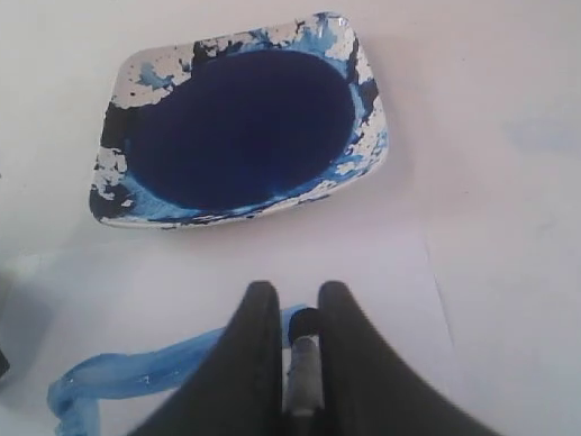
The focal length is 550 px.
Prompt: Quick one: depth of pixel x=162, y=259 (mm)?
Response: 401

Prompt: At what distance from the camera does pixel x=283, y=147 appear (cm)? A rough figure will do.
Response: 45

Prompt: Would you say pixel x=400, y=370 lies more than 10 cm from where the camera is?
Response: No

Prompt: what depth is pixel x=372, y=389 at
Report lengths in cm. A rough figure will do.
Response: 8

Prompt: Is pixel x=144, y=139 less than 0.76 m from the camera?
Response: Yes

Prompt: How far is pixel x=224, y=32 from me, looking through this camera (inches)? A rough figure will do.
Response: 23

